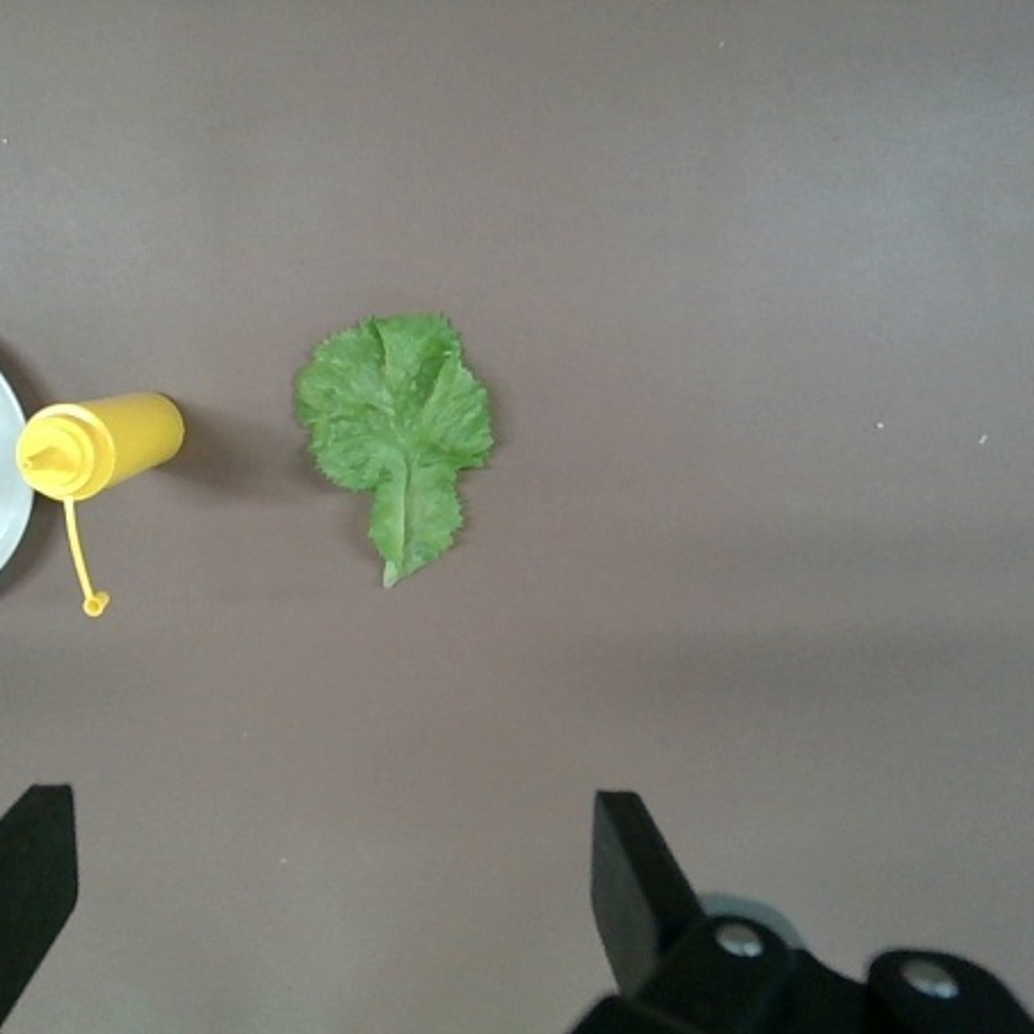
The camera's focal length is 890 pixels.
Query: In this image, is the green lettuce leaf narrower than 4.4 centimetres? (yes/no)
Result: no
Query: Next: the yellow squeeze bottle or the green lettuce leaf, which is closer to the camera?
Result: the yellow squeeze bottle
